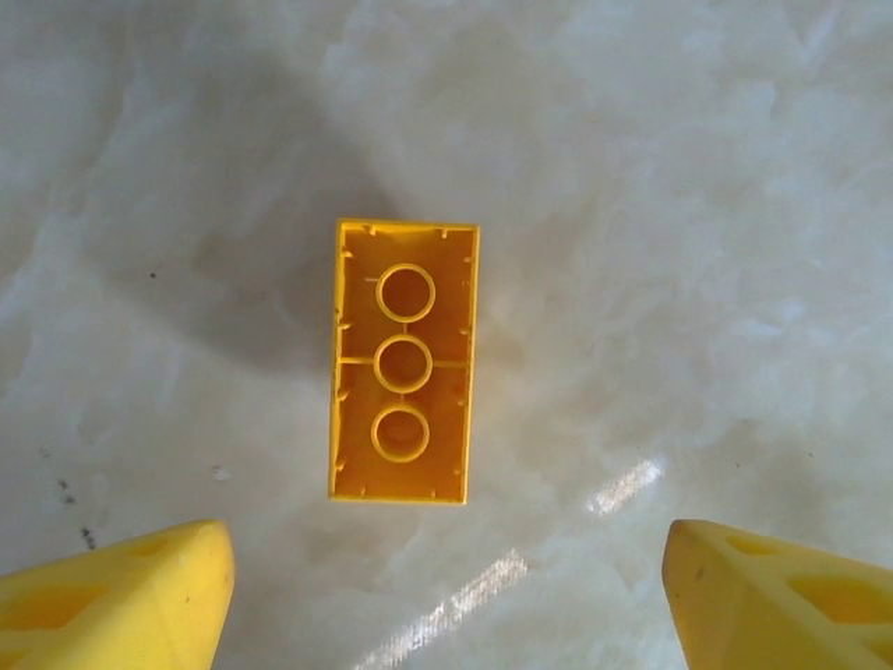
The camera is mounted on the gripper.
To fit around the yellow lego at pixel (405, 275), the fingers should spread 3 cm.
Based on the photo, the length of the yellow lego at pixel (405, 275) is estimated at 6 cm.
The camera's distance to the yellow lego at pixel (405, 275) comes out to 13 cm.
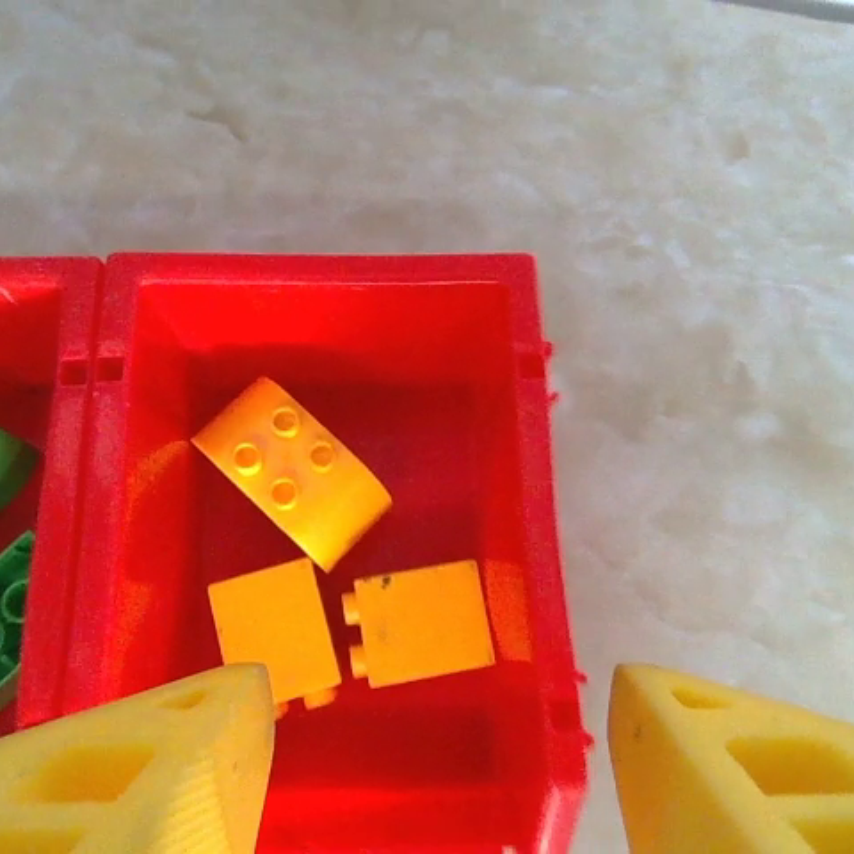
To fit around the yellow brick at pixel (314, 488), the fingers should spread 3 cm.
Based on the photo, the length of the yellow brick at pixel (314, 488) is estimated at 6 cm.
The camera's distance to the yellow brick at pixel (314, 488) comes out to 21 cm.
